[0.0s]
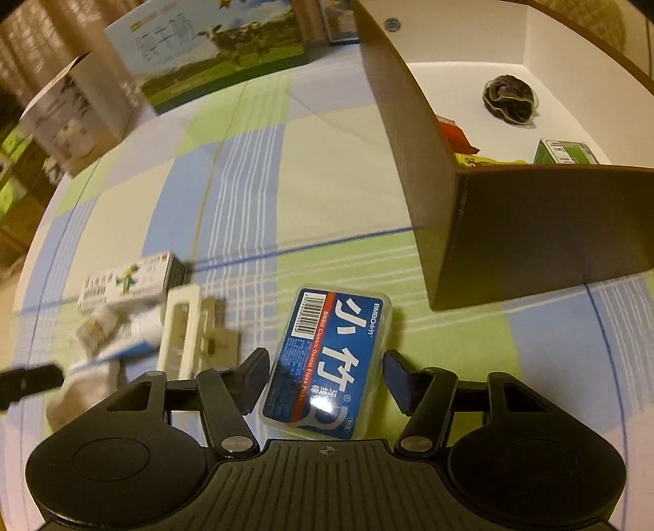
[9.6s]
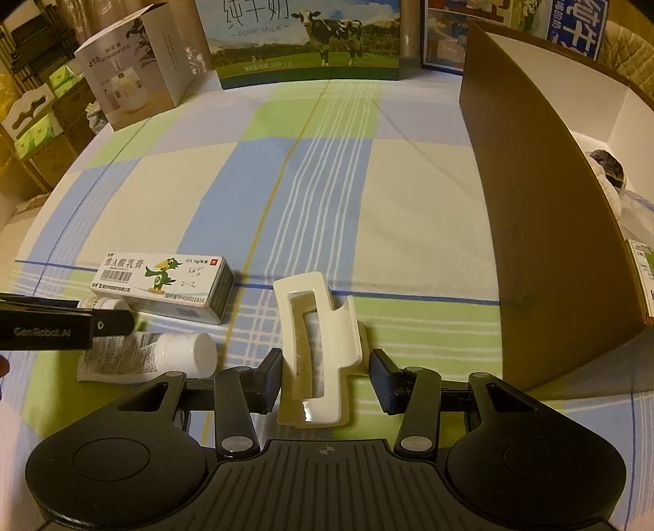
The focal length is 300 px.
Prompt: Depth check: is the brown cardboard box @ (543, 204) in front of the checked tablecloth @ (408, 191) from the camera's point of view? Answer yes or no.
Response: yes

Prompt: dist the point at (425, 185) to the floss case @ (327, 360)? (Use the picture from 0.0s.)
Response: 92 mm

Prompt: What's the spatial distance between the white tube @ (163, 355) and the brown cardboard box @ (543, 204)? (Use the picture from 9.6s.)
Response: 225 mm

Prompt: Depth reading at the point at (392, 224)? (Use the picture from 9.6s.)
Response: 222 mm

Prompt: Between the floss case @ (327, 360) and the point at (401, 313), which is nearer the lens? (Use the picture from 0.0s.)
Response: the floss case @ (327, 360)

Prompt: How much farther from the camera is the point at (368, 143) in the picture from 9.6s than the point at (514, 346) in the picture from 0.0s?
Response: 117 mm

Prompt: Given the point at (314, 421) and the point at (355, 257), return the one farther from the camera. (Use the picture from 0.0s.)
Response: the point at (355, 257)

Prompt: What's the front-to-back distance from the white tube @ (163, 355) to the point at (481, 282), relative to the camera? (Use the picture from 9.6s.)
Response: 29 mm

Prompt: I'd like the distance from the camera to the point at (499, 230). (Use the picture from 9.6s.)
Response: 189 mm

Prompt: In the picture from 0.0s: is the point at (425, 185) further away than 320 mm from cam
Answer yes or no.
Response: no

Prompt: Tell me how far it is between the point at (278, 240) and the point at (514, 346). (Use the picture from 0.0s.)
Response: 183 mm

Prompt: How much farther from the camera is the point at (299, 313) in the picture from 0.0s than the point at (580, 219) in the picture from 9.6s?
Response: 55 mm

